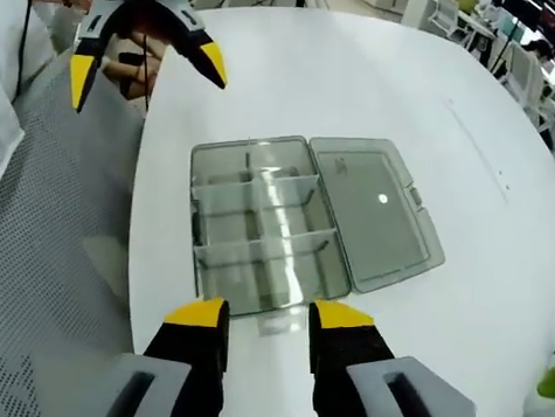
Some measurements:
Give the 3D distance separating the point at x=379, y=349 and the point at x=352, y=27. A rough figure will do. 76 cm.
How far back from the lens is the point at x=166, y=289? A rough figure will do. 21 cm.
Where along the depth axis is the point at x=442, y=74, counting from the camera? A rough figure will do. 49 cm.
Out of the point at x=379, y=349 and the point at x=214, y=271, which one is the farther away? The point at x=214, y=271.
